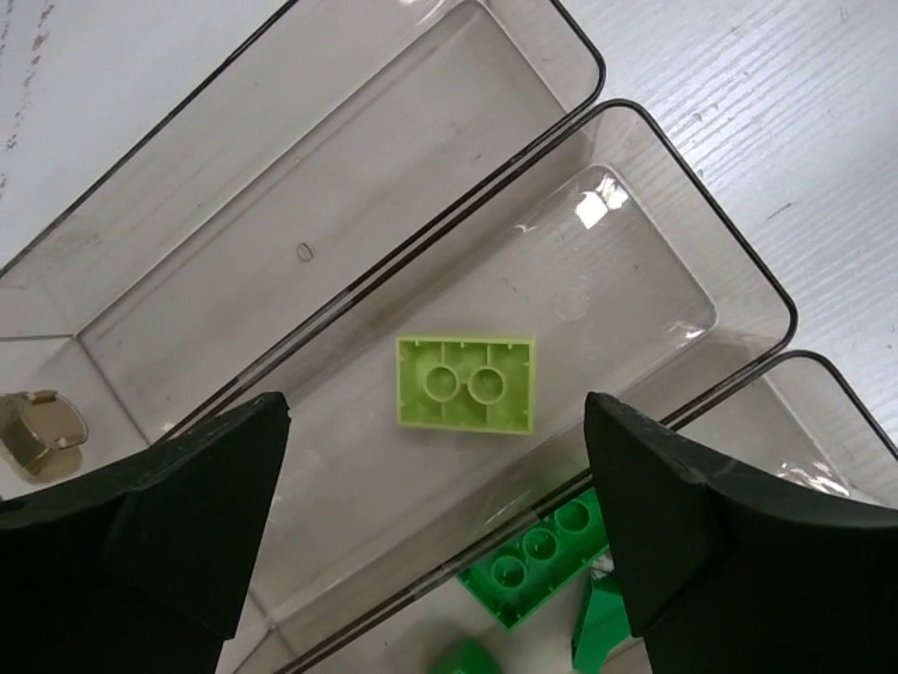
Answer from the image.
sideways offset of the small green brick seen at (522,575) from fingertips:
Right: 3 cm
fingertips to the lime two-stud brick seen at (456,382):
4 cm
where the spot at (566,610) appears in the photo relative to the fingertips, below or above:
Below
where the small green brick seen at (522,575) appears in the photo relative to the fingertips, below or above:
Below
